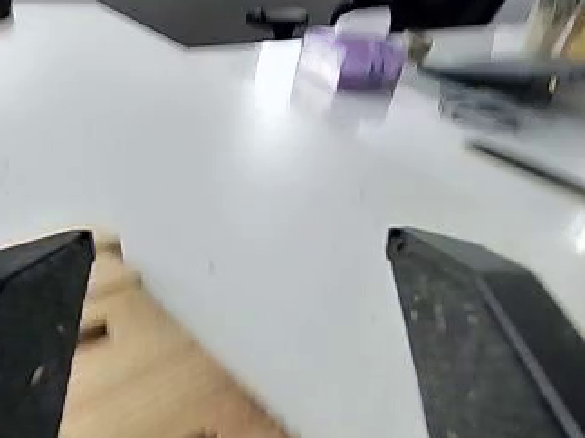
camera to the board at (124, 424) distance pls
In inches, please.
Roughly 9.2 in from the viewpoint.
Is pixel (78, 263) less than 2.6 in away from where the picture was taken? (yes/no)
no
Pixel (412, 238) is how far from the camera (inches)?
3.8 in from the camera.
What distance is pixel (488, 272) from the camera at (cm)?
Approximately 7.6 cm.
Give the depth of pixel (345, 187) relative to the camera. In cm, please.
Approximately 50.5 cm.
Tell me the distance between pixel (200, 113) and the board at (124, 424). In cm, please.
It comes to 41.0 cm.
